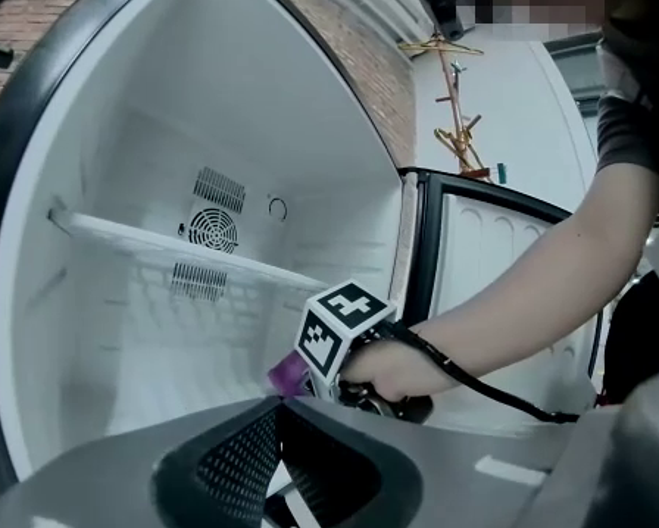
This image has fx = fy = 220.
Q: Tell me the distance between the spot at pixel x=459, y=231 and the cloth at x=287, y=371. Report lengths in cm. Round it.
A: 34 cm
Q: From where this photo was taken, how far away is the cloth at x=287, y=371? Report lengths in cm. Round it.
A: 32 cm
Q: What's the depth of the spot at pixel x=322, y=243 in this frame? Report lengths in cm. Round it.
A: 41 cm
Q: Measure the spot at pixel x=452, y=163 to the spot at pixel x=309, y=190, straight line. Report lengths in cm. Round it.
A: 144 cm
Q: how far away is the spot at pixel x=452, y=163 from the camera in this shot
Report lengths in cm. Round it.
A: 143 cm
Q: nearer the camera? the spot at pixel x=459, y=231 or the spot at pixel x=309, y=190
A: The spot at pixel x=459, y=231
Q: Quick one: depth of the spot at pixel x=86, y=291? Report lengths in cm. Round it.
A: 16 cm
